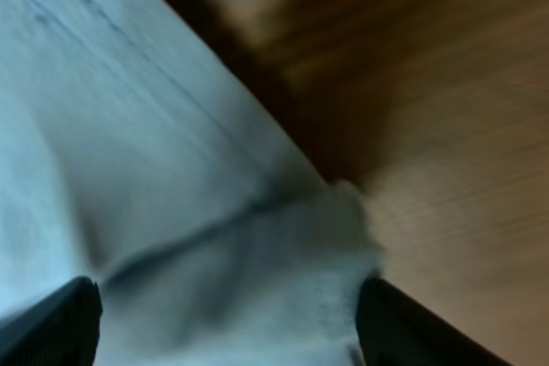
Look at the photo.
Question: What about the blue cloth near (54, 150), within 30 mm of the jaw tips? Reply YES or NO.
Answer: NO

